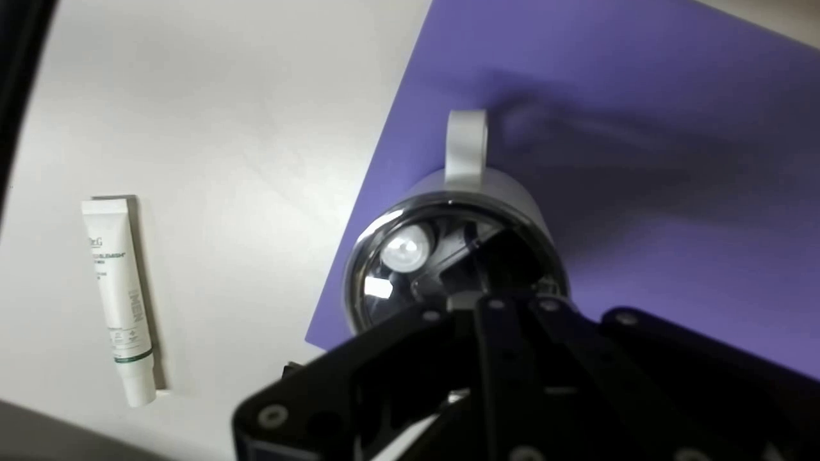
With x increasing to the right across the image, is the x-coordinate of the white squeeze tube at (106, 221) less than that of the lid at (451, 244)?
yes

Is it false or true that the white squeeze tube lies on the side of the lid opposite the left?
false

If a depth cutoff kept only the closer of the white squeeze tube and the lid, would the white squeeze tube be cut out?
yes

